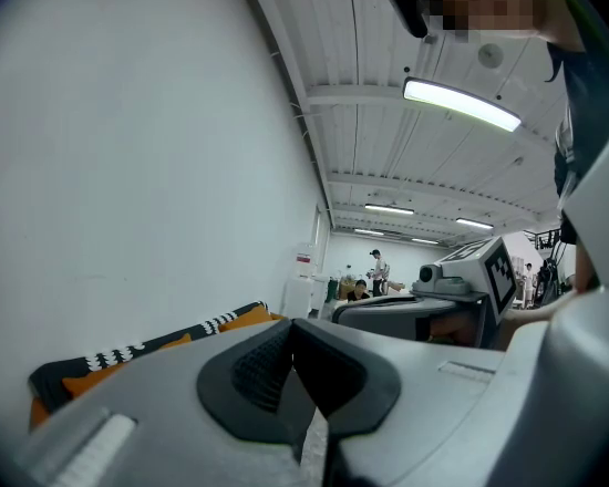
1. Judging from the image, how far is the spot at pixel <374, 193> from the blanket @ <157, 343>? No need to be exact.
4.4 m
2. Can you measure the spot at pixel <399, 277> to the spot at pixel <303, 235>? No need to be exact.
4.1 m
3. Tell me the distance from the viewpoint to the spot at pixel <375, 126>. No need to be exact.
1.9 m
